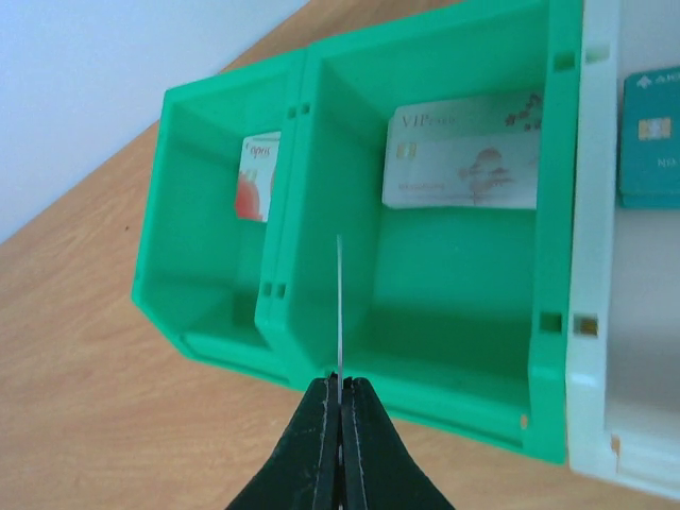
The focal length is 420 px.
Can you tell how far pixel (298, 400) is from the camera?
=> 27.5 cm
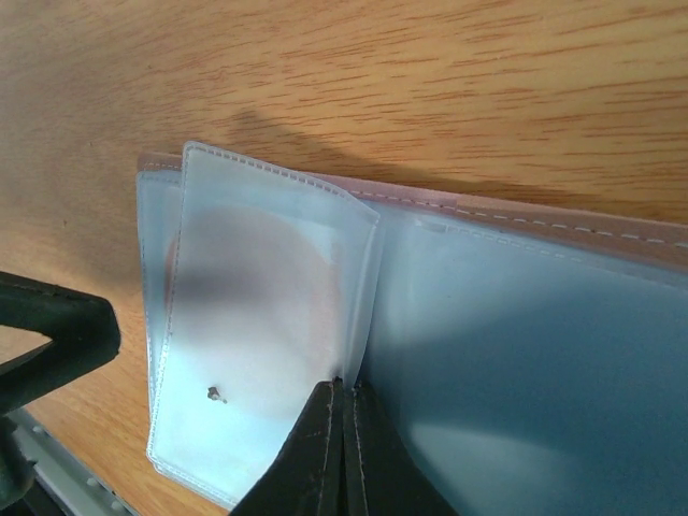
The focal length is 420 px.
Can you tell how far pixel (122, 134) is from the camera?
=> 14.4 cm
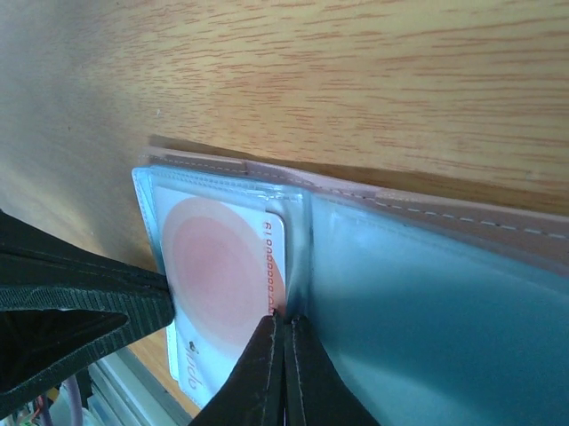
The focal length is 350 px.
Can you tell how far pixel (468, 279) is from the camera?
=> 6.3 cm
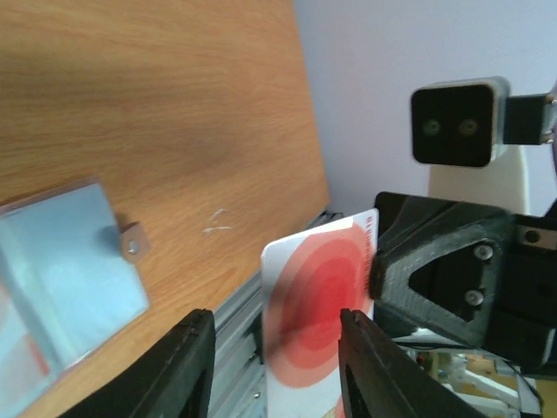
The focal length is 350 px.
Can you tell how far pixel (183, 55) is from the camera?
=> 32.6 cm
